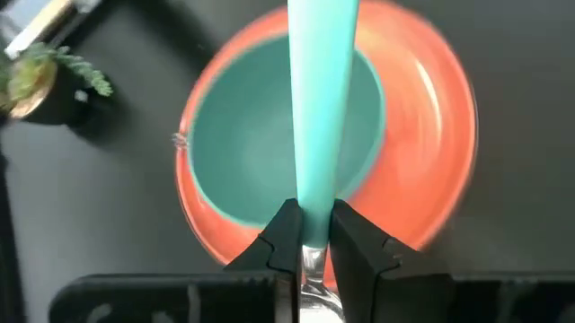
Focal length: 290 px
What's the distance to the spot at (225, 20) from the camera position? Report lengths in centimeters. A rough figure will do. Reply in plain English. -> Looks like 36 centimetres.
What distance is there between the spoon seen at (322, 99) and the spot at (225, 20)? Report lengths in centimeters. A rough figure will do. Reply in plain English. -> Straight line: 35 centimetres.
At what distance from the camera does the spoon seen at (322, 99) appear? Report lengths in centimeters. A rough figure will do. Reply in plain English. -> Roughly 7 centimetres.
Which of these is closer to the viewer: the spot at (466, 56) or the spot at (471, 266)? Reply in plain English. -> the spot at (471, 266)
